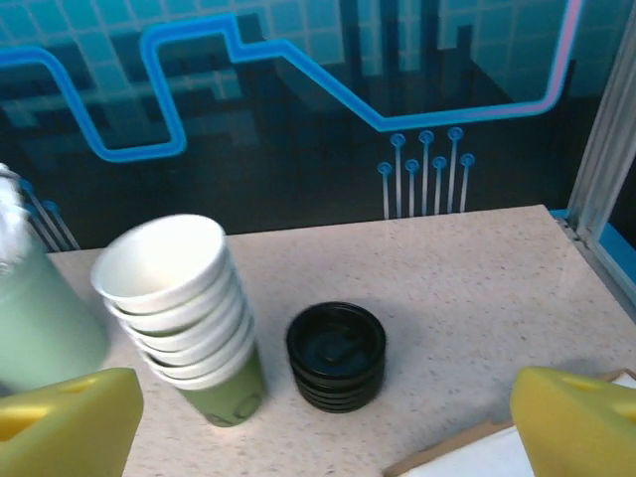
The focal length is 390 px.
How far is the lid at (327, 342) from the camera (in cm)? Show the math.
True size ≈ 8.6 cm
Endpoints: (287, 342), (385, 342)
Apparent size = 385 - 287 = 98 px
Depth = focal length × true size / apparent size = 390 × 8.6 / 98 = 34.2 cm
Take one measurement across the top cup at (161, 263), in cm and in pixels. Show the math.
True size ≈ 8.9 cm
Endpoints: (96, 290), (224, 238)
Apparent size = √((224 - 96)² + (290 - 238)²) = 138 px
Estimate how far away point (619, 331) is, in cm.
38.7
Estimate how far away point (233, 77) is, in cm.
46.4
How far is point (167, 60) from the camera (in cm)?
45.4
